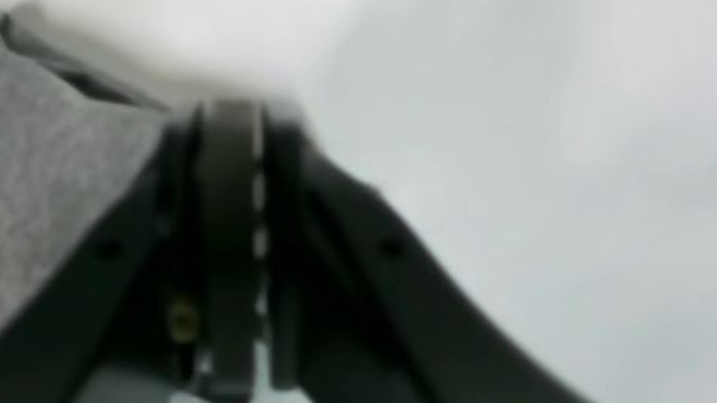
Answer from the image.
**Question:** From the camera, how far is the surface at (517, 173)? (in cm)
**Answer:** 23.6

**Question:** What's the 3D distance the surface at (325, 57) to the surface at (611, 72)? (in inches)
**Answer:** 3.8

